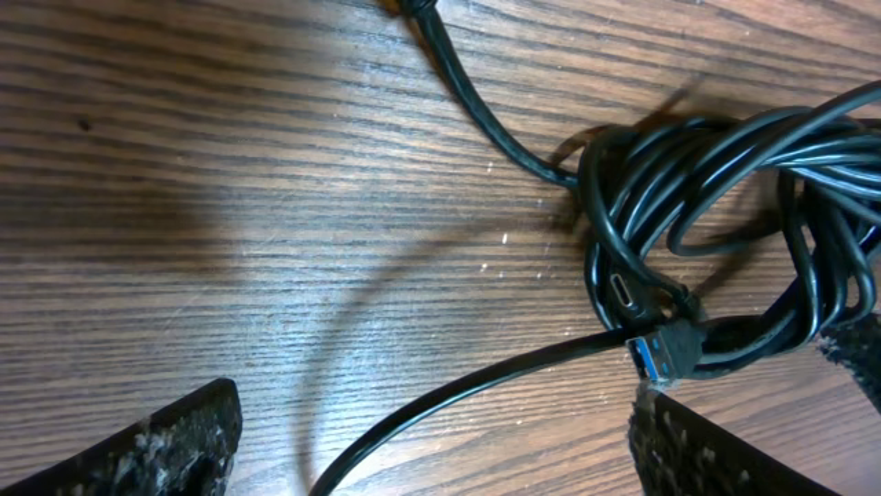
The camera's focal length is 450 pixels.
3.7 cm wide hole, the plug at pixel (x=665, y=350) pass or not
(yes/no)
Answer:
Yes
